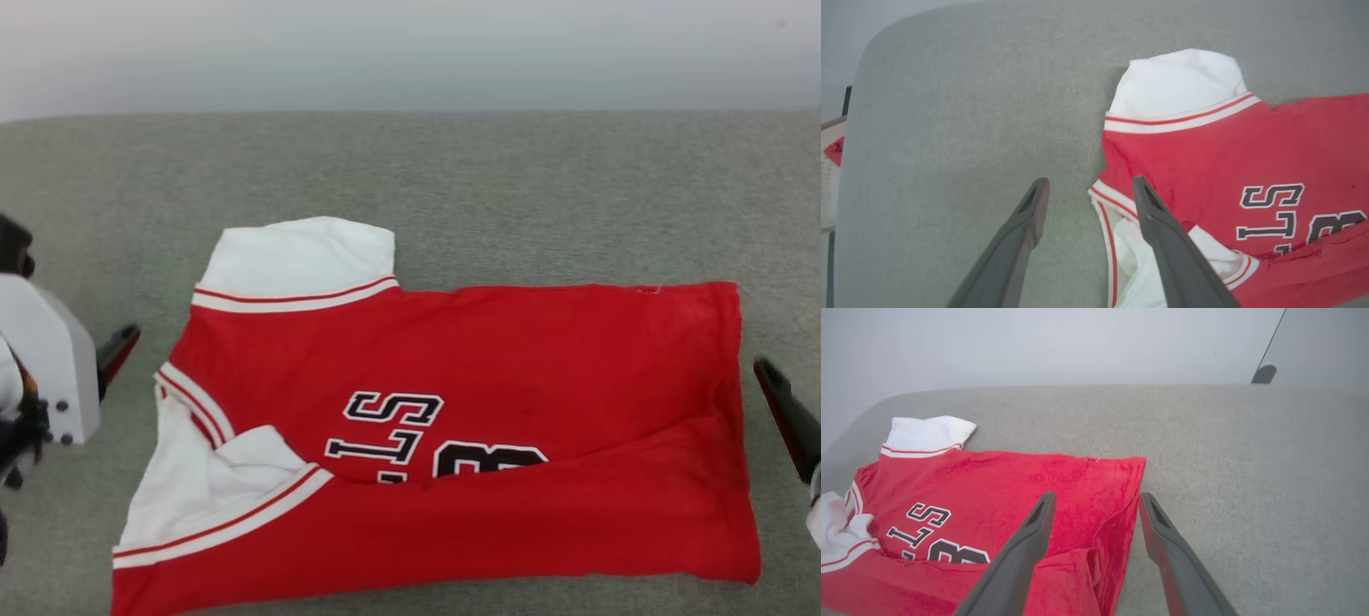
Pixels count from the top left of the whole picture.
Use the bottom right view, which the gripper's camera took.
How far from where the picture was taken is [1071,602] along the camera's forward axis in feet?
0.574

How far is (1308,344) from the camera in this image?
445mm

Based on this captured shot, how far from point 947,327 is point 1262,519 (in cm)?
74.6

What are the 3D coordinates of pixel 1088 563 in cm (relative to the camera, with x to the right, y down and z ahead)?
(-0.5, 9.0, 18.5)

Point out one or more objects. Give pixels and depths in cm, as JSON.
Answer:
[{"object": "garment", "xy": [992, 488], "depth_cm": 26.8}]

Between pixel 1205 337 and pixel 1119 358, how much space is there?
0.635 feet

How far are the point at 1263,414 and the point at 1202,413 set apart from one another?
0.277ft

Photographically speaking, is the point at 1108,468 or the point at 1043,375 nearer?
the point at 1108,468

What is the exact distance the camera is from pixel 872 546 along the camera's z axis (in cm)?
24.2

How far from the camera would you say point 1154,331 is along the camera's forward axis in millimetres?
461

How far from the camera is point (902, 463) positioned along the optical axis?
31.7cm

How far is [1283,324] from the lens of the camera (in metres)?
0.416

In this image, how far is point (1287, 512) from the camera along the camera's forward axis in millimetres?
209

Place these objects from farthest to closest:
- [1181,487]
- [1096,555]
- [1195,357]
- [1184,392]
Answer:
[1195,357]
[1184,392]
[1181,487]
[1096,555]

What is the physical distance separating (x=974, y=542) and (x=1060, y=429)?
182 millimetres

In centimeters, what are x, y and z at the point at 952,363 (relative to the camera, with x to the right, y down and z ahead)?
(-41.6, -28.7, 60.6)

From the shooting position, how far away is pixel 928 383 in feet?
2.227

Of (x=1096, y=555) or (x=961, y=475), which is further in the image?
(x=961, y=475)
